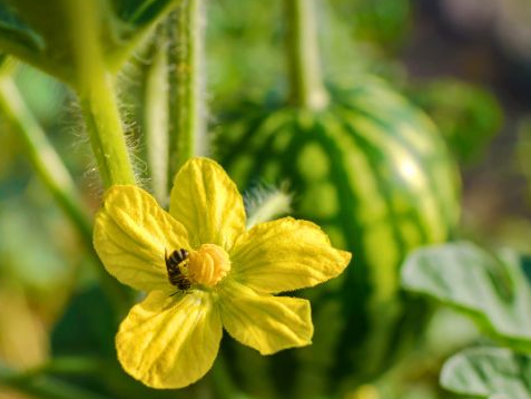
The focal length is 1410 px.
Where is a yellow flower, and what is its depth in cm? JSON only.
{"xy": [207, 274], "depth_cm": 20.1}
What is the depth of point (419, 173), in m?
0.29
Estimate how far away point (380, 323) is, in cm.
28.7
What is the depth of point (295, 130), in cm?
28.9
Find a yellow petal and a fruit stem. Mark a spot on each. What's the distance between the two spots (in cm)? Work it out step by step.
Yellow petal: pixel (285, 256), depth ≈ 20.4 cm
Fruit stem: pixel (187, 81), depth ≈ 23.2 cm
Difference across the image ≈ 3.1 cm
Depth difference = 23.2 − 20.4 = 2.8 cm
Straight-line distance = √(difference across the image² + depth difference²) = √(3.1² + 2.8²) = 4.2 cm
